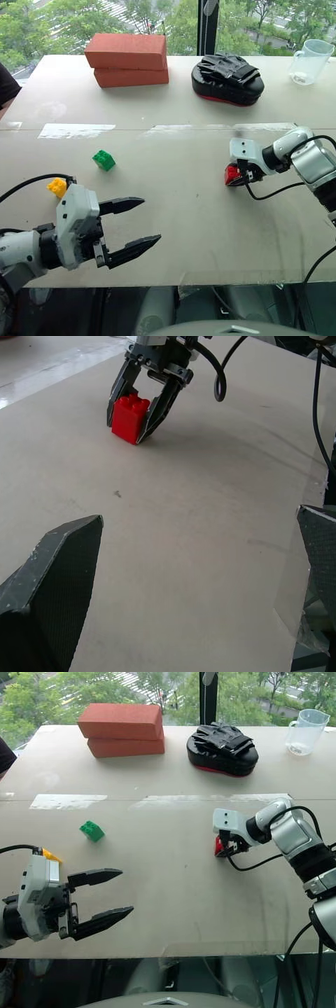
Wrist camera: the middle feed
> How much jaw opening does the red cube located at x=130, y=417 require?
3.3 cm or so.
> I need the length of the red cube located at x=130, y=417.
Best guess, 4.8 cm.
